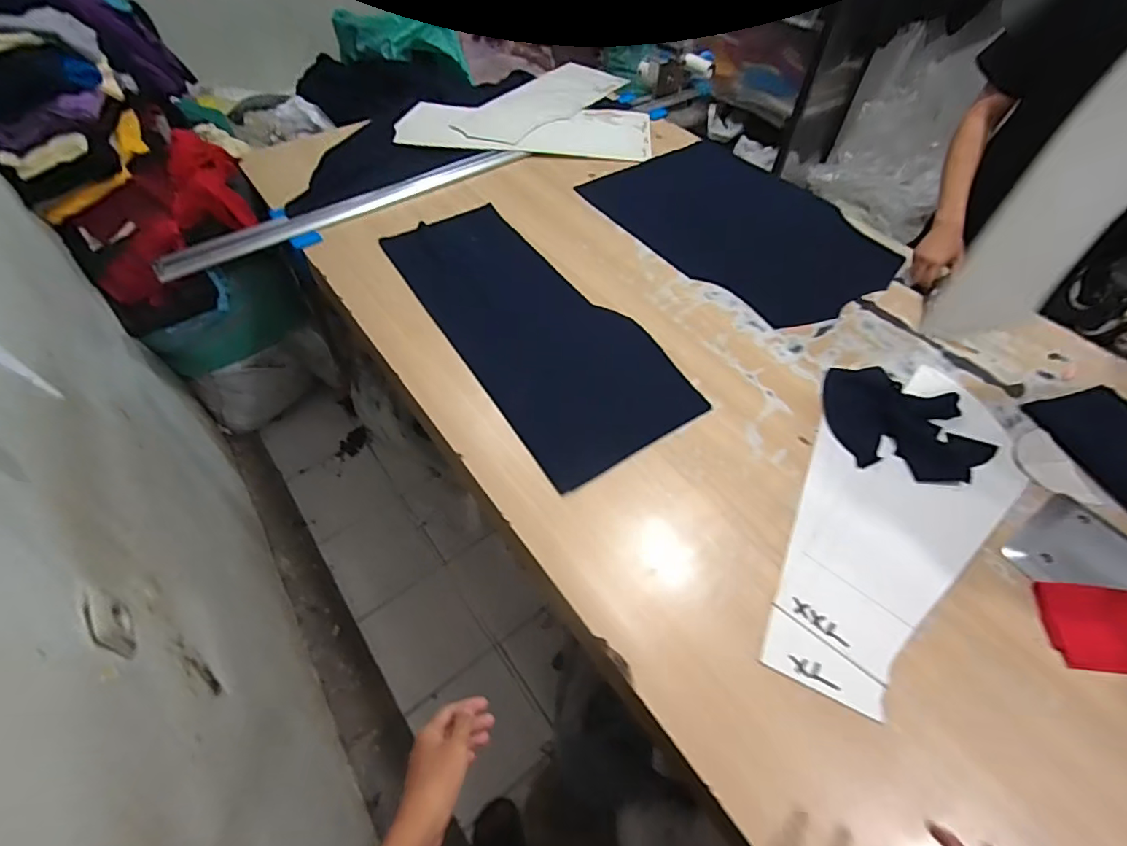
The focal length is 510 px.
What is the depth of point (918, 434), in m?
0.922
